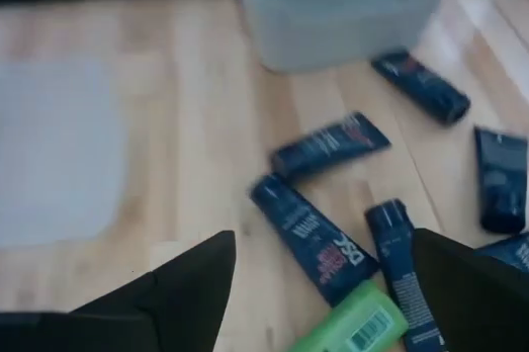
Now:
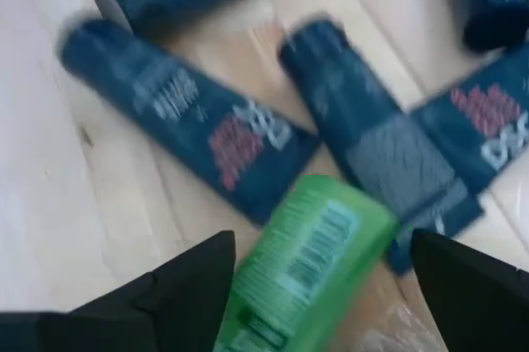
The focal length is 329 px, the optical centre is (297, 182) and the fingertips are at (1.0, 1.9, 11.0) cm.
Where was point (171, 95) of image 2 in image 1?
[304, 226]
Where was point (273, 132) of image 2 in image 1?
[353, 255]
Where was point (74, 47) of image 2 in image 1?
[259, 190]
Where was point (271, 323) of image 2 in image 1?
out of view
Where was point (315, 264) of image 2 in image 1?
[366, 338]
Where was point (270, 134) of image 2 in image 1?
[351, 256]
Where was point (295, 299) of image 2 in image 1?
out of view
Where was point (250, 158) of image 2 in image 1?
[337, 268]
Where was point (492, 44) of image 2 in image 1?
[498, 230]
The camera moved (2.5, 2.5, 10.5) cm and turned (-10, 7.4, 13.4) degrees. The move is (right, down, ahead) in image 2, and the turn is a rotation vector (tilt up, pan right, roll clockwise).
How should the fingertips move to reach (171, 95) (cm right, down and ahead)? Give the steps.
Same point in image 1: (304, 226)
Lens distortion: small
Without the rotation = (304, 226) rotated by (10, -7.4, -13.4) degrees = (265, 171)
Disparity in x = 265 - 171 = 94 px
Pixels from centre = 265 - 297 = -32 px
Depth = (focal length · move right - pixels from centre · move ahead) / disparity = (329 · 2.5 - (-32) · 10.5) / 94 = (822.5 - (-336)) / 94 = 1158.5 / 94 = 12.3 cm
Right of the camera = (x - centre x) · depth / focal length = (171 - 297) · 12.3 / 329 = -4.7 cm
Down from the camera = (y - centre y) · depth / focal length = (95 - 182) · 12.3 / 329 = -3.3 cm
Offset = (right, down, depth) - fingertips = (-4.7, -3.3, 12.3) - (1.0, 1.9, 11.0) = (-5.7, -5.2, 1.3) cm
Between the fingers? no
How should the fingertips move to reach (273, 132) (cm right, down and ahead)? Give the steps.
Same point in image 1: (353, 255)
Lens distortion: small
Without the rotation = (353, 255) rotated by (10, -7.4, -13.4) degrees = (318, 187)
Disparity in y = 187 - 132 = 55 px
Pixels from centre = 187 - 182 = 5 px
Depth = (focal length · move down - pixels from centre · move ahead) / disparity = (329 · 2.5 - 5 · 10.5) / 55 = (822.5 - 52.5) / 55 = 770 / 55 = 14.0 cm
Right of the camera = (x - centre x) · depth / focal length = (273 - 297) · 14.0 / 329 = -1.0 cm
Down from the camera = (y - centre y) · depth / focal length = (132 - 182) · 14.0 / 329 = -2.1 cm
Offset = (right, down, depth) - fingertips = (-1.0, -2.1, 14.0) - (1.0, 1.9, 11.0) = (-2.0, -4.0, 3.0) cm
Between the fingers? no
